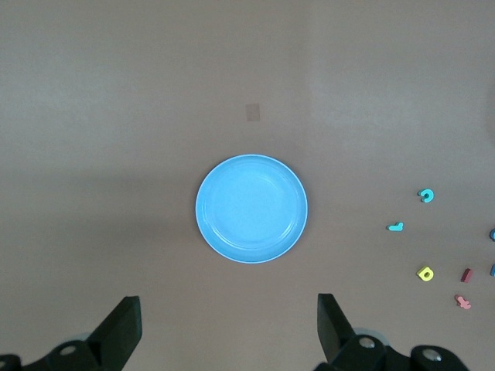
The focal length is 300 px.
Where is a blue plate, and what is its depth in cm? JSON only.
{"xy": [251, 201], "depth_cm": 54.9}
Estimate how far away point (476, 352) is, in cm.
61.2
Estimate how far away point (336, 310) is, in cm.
12.9
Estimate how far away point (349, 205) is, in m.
0.556
